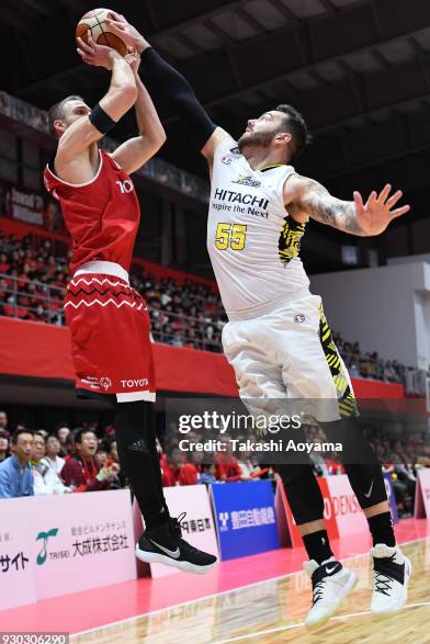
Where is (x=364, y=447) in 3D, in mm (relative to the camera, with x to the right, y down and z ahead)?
(732, 611, 4172)

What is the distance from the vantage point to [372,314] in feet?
109

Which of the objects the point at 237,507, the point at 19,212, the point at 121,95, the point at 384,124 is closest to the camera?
the point at 121,95

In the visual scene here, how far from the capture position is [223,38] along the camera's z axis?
21.2 meters

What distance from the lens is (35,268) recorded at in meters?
19.3

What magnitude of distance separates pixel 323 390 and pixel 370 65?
21454 mm

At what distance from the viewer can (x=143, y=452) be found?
3989mm

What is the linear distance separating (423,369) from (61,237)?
15899 mm

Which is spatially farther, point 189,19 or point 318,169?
point 318,169

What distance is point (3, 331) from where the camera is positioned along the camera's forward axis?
14.8 meters

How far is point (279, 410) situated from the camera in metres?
4.20

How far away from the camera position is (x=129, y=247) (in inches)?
169

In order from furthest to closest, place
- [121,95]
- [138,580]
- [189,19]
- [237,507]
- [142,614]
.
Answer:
[189,19]
[237,507]
[138,580]
[142,614]
[121,95]

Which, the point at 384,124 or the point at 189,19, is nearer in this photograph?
the point at 189,19

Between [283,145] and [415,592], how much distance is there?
5.42 meters

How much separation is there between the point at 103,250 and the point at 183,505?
6822 mm

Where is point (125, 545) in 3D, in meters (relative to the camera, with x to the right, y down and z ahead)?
(-0.99, 2.48, 9.47)

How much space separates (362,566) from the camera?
1010cm

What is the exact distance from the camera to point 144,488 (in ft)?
13.2

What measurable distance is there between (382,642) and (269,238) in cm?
332

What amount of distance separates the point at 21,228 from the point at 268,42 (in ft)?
25.4

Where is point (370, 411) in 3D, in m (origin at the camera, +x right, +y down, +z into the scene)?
(1.06, 0.62, 5.84)

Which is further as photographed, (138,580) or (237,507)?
(237,507)
